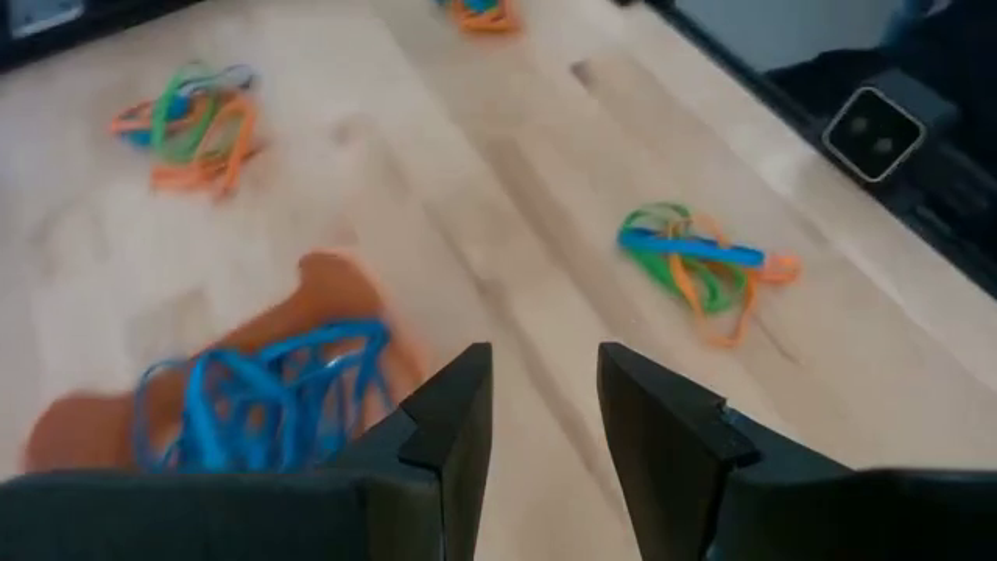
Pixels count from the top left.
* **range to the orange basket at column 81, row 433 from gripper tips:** 23 cm
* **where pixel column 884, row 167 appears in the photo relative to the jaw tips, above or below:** above
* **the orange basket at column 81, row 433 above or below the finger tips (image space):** below
